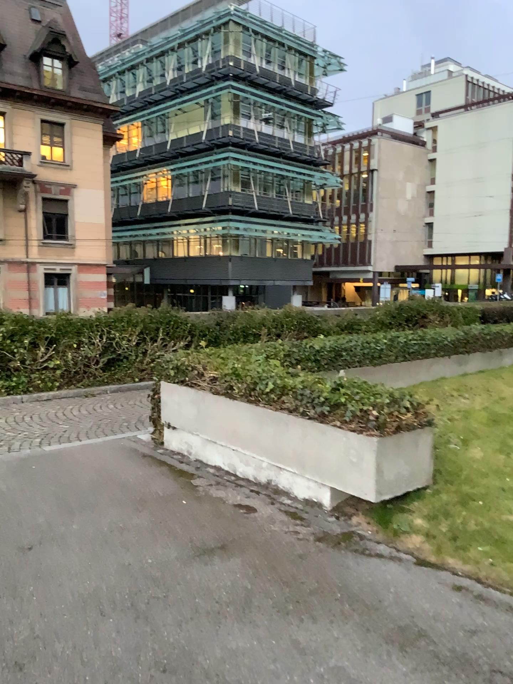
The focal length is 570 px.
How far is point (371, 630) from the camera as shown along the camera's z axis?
2494 millimetres

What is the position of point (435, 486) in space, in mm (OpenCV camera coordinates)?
(1268, 1069, 3996)

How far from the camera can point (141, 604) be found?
2.75 m

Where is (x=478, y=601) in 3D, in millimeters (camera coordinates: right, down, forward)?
(1065, 1274, 2711)

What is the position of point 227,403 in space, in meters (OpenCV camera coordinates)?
(-0.24, 0.58, 4.81)

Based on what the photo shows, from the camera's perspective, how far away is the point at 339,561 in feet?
10.4

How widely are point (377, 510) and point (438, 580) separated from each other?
872 millimetres

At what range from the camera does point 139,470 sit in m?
4.86

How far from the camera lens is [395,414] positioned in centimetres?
381

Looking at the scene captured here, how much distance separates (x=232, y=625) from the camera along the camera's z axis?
8.43ft

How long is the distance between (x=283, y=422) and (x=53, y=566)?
6.06ft

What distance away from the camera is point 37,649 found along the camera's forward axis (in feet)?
7.95

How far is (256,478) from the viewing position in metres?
4.61

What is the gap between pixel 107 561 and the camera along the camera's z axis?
3193 mm

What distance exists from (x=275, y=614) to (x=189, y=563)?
69cm
